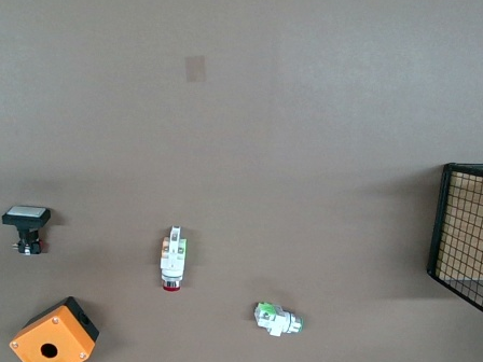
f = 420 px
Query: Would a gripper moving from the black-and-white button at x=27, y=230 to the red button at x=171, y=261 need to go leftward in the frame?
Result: No.
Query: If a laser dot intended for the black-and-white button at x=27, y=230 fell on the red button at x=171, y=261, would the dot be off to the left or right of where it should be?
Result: Right.
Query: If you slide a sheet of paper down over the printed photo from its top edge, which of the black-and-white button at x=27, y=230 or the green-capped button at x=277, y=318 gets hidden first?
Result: The black-and-white button.
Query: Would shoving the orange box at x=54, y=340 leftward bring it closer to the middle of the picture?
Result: No.
